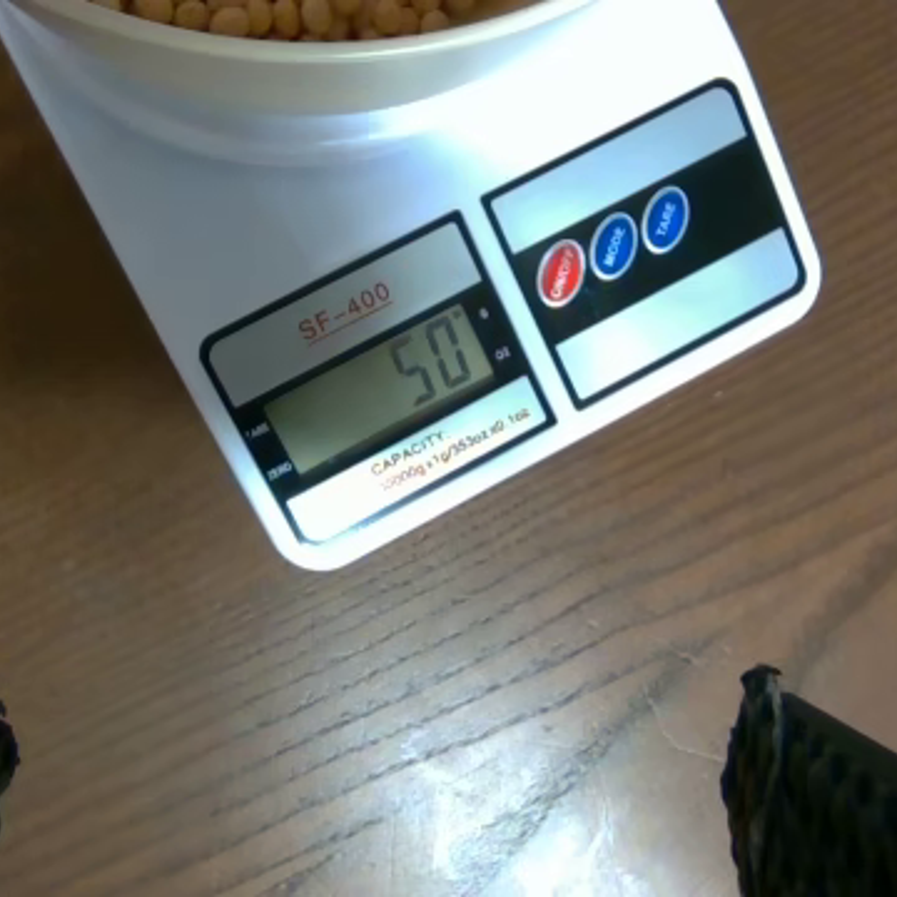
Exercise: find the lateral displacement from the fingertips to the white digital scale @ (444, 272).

0.017 m right

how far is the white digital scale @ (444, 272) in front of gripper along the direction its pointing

0.114 m

